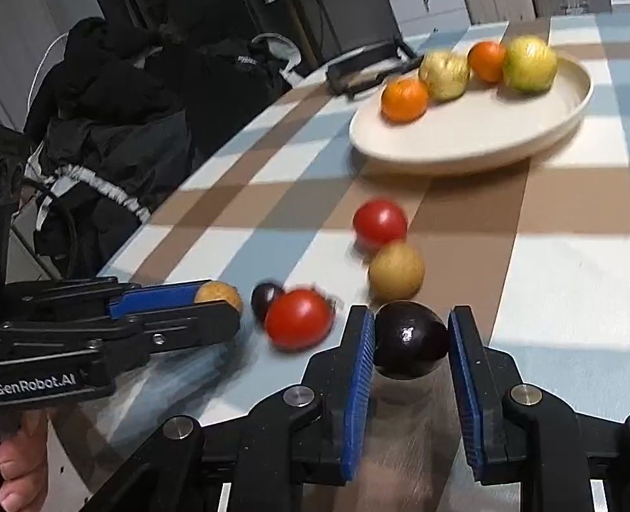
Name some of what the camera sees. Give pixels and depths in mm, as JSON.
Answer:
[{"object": "dark purple plum", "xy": [410, 339], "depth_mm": 116}, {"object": "larger tomato", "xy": [297, 318], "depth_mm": 191}]

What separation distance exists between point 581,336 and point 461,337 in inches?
3.25

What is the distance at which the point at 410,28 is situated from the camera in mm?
1671

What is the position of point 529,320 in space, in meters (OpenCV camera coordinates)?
(0.091, 0.029, 0.154)

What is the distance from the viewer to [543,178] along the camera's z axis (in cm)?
21.1

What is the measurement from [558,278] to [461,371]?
109mm

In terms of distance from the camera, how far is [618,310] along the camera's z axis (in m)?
0.132

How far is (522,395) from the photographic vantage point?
0.225ft

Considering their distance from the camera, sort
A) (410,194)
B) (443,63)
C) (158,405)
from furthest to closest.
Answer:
1. (443,63)
2. (410,194)
3. (158,405)

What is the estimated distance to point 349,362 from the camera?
0.299ft

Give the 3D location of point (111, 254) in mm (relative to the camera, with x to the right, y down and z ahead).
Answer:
(-439, 6, 779)

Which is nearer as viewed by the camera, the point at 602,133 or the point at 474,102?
the point at 602,133

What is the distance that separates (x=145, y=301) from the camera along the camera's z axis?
166 mm

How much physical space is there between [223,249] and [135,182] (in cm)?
51.9

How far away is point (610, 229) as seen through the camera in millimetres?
162

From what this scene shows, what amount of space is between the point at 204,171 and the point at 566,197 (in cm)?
42.1

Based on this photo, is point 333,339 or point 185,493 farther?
point 333,339

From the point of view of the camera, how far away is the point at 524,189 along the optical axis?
213 millimetres
